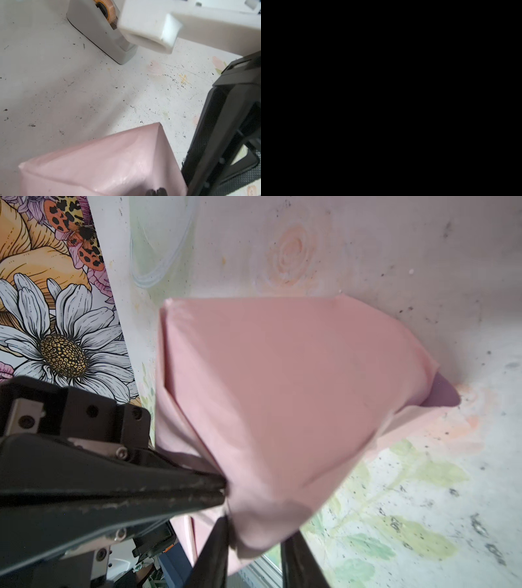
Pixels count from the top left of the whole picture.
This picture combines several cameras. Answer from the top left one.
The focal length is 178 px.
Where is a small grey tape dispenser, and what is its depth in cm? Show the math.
Position in the image: (96, 22)
Edge pixels: (89, 39), (117, 6)
Size in pixels = sqrt((117 - 89)^2 + (39 - 6)^2) = 43 px
Actual size ≈ 6.6 cm
Distance from the camera = focal length * actual size / size in pixels = 178 * 6.6 / 43 = 27.3 cm
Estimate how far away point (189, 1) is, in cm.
8.6
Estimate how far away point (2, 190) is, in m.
0.17
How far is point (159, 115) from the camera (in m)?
0.29
